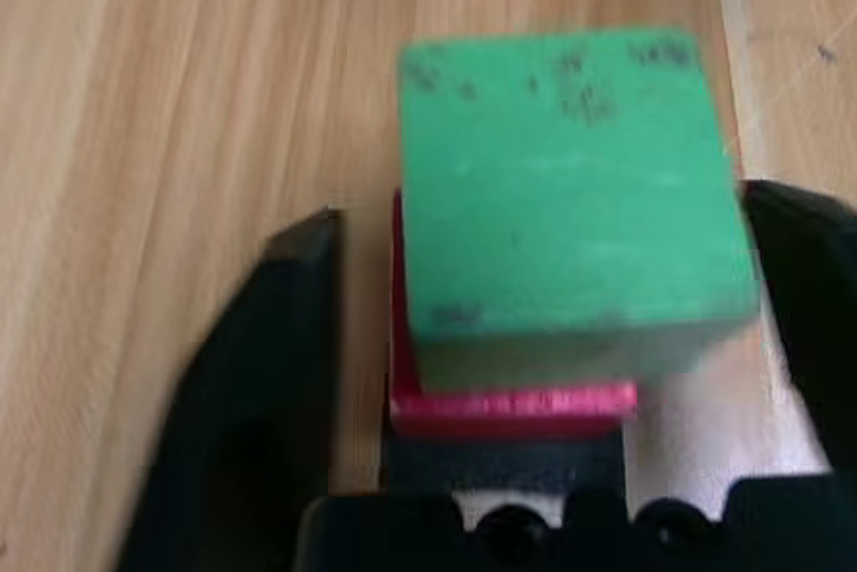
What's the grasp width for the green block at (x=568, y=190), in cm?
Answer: 4.6 centimetres
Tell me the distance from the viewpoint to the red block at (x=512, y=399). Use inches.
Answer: 4.7 inches
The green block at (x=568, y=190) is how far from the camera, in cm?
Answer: 10.6 centimetres
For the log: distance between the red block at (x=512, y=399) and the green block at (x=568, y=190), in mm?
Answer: 37 millimetres
